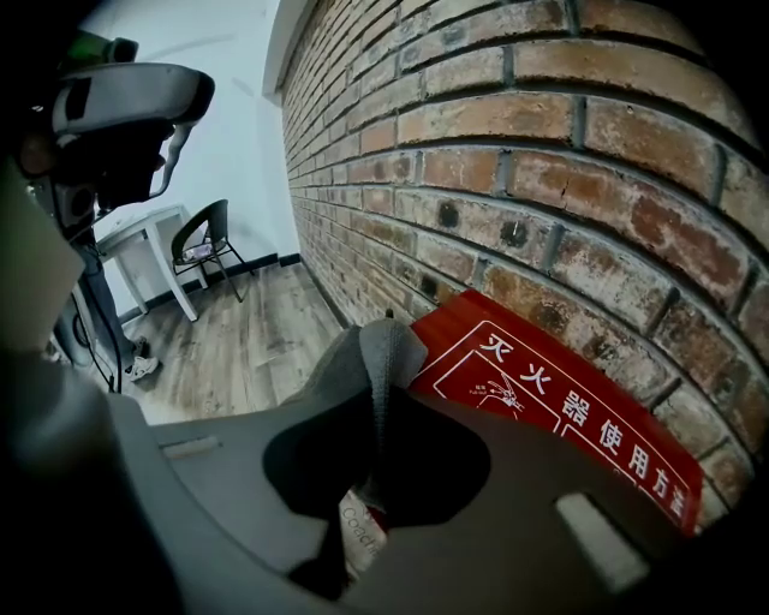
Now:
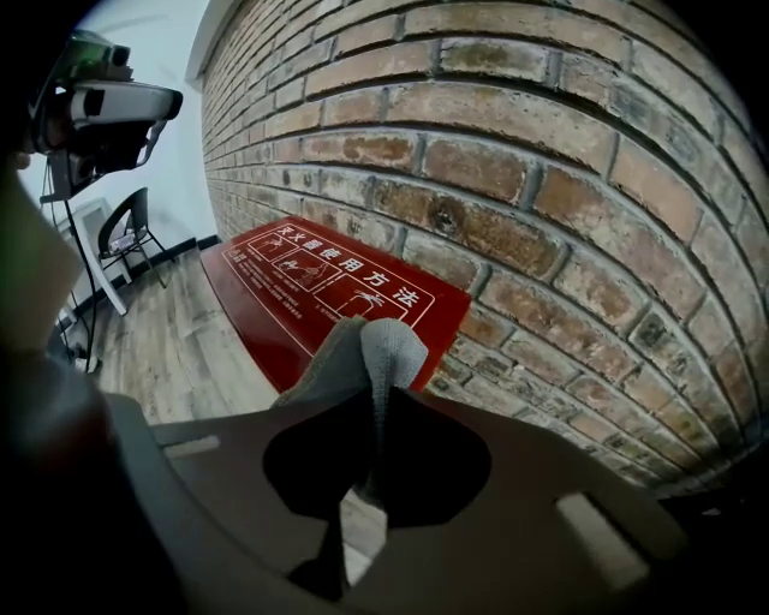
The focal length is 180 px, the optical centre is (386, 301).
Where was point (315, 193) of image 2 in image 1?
[529, 264]
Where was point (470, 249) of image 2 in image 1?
out of view
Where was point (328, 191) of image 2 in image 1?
[570, 273]
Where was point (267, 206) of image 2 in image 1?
[387, 246]
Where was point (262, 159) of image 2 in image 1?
[388, 176]
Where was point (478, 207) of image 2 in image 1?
out of view
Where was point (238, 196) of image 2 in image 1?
[333, 222]
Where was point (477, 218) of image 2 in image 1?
out of view
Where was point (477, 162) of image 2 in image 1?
out of view
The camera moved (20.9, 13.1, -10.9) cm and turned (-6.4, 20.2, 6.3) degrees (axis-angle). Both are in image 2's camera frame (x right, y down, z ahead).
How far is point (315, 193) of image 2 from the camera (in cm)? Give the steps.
Match in image 1: (529, 264)
Lens distortion: too large to triangulate
Depth ≈ 29.3 cm
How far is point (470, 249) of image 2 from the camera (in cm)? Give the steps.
Match in image 1: out of view, so can't triangulate
Depth ≈ 18.9 cm
